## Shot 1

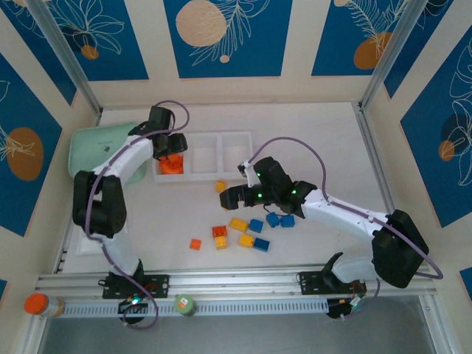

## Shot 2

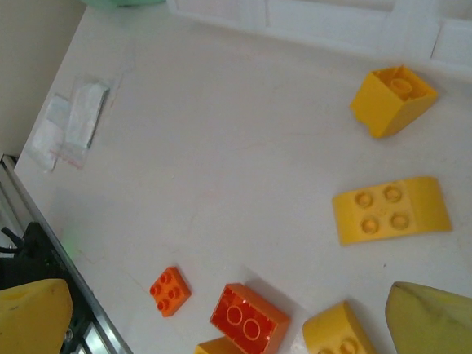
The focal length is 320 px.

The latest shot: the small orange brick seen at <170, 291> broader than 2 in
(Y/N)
N
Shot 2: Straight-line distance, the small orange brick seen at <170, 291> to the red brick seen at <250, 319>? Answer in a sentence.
A straight line from the small orange brick seen at <170, 291> to the red brick seen at <250, 319> would be 3.4 in long.
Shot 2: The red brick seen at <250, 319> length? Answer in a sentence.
The longest measurement of the red brick seen at <250, 319> is around 2.0 in.
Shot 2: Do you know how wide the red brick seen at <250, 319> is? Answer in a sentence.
The estimated width of the red brick seen at <250, 319> is 1.4 in.
